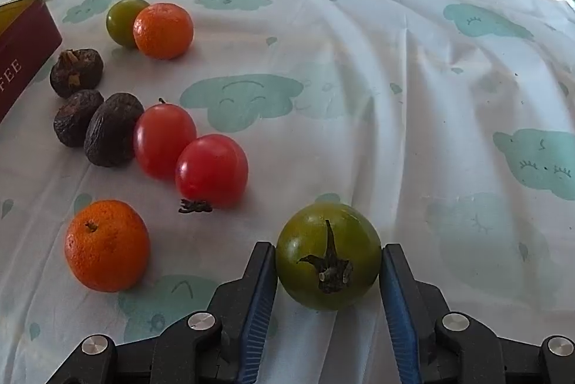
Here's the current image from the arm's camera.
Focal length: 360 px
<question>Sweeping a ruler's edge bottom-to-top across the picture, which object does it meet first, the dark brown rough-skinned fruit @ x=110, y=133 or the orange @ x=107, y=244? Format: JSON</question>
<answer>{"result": "the orange"}</answer>
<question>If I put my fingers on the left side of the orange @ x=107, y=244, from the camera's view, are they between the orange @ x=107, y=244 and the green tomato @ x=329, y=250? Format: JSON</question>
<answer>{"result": "no"}</answer>
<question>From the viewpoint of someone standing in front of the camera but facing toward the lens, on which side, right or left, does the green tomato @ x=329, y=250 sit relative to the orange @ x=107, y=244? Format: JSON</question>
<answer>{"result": "left"}</answer>
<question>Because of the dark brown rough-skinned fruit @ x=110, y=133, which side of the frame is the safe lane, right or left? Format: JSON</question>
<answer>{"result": "right"}</answer>
